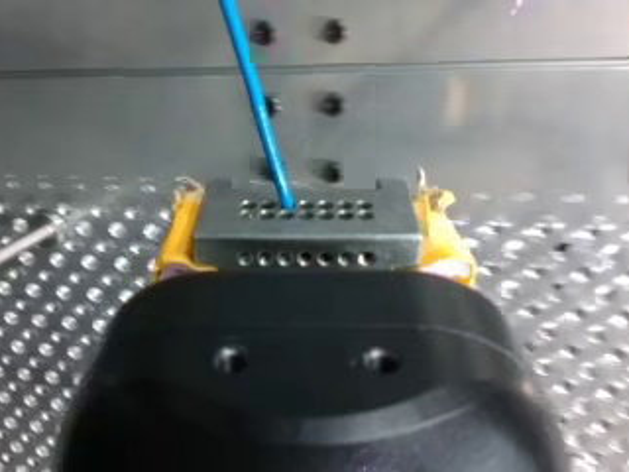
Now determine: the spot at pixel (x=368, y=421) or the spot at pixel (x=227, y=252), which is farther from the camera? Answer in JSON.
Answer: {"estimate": "spot at pixel (x=227, y=252)"}
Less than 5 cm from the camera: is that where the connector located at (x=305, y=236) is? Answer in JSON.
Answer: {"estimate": false}
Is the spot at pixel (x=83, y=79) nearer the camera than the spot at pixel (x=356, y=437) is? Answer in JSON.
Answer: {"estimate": false}
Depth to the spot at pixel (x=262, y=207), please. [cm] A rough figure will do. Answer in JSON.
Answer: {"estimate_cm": 12}
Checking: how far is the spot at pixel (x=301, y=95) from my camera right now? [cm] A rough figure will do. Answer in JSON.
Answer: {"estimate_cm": 27}
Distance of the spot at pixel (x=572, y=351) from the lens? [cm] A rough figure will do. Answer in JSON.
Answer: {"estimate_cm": 29}
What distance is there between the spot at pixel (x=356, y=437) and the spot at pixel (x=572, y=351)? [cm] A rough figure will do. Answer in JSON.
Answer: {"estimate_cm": 25}
